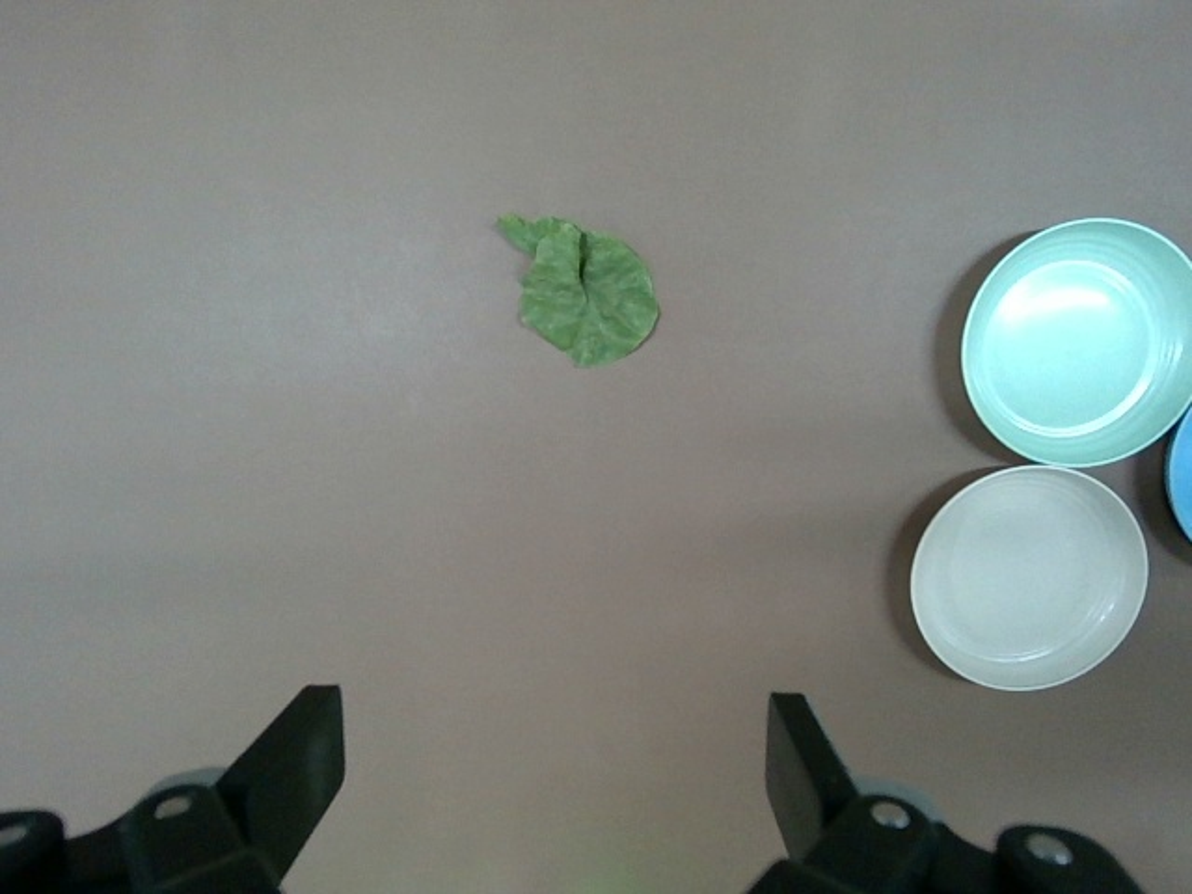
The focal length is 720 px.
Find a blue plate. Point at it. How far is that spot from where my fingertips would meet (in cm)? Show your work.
Where the fingertips would meet: pixel (556, 727), depth ≈ 16.4 cm
Blue plate: pixel (1077, 330), depth ≈ 58.9 cm
Ahead = object depth − fingertip depth = 58.9 − 16.4 = 42.5 cm
Right of the fingertips ≈ 40.2 cm
Down from the fingertips ≈ -16.5 cm
Straight-line distance = √(ahead² + right² + down²) = √(42.5² + 40.2² + (-16.5)²) = 60.8 cm
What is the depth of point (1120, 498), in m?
0.593
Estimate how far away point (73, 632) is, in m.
0.649
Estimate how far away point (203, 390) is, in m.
0.615
